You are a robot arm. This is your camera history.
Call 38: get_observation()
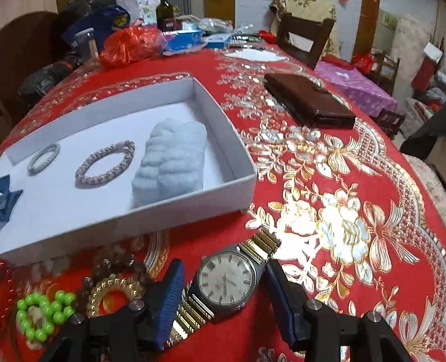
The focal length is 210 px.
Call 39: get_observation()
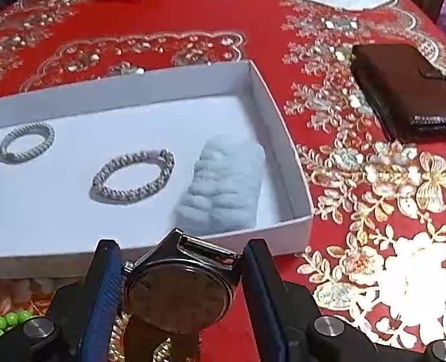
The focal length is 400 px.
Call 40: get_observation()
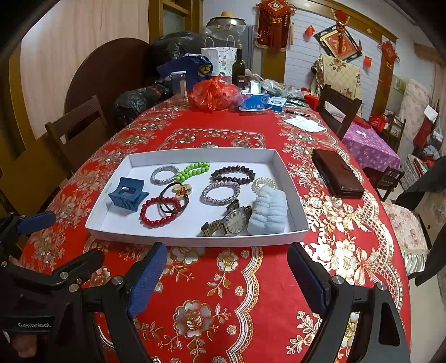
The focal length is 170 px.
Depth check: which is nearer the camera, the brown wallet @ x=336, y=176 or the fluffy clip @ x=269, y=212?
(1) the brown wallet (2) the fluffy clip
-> (2)
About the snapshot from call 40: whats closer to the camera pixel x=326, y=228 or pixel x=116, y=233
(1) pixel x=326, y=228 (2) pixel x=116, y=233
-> (2)
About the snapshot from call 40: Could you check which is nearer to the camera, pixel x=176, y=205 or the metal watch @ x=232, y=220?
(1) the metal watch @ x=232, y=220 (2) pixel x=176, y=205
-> (1)
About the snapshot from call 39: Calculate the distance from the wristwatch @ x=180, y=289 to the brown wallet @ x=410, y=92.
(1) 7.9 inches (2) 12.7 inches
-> (2)
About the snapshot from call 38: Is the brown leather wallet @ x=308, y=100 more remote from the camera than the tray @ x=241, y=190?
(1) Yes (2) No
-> (1)
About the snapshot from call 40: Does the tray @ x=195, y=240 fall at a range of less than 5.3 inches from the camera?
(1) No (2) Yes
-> (1)
